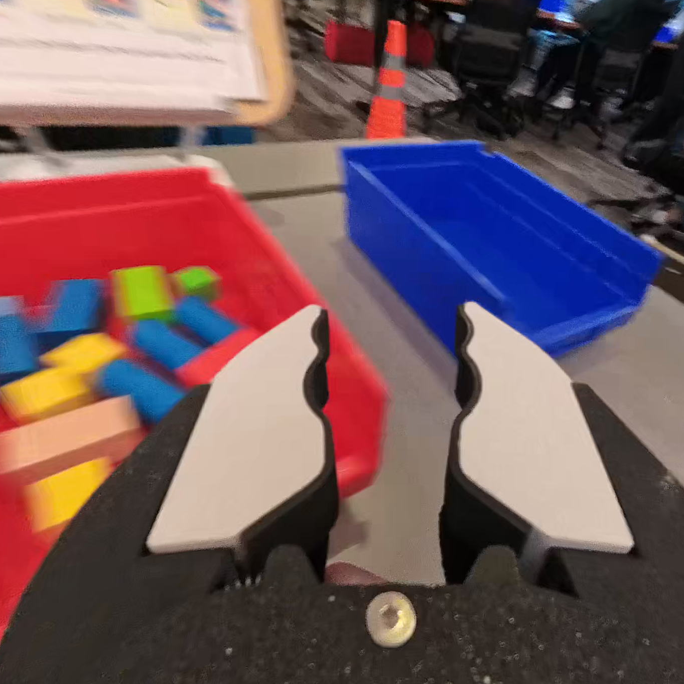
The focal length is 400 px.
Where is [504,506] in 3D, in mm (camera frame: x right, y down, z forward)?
(27, 27, 63)

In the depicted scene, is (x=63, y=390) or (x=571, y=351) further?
(x=571, y=351)

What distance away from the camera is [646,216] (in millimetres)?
1723

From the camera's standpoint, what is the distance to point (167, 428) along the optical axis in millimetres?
86

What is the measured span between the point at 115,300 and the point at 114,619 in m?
0.38

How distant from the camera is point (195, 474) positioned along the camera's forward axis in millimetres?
76

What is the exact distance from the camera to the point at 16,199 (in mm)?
327

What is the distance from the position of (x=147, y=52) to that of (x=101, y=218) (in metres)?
0.17

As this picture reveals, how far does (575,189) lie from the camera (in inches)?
94.99

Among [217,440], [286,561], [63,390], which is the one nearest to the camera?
[286,561]

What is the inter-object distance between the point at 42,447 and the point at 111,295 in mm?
174

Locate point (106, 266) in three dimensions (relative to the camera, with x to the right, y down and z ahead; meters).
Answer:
(-0.199, -0.067, 0.385)

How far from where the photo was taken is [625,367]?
38.2 cm

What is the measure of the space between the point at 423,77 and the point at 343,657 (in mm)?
4786

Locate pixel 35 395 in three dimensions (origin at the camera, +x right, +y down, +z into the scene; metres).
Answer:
(-0.188, 0.033, 0.284)

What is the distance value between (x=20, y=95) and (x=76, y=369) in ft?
0.77

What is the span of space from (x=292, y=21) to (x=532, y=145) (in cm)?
280.6

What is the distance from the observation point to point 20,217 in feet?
1.10

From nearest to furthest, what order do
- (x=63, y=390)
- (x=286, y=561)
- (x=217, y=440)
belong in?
(x=286, y=561), (x=217, y=440), (x=63, y=390)

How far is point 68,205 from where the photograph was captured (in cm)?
34.5

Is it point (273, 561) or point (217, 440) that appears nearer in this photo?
point (273, 561)

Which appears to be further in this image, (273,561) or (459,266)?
(459,266)

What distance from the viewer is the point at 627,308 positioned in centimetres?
36.5
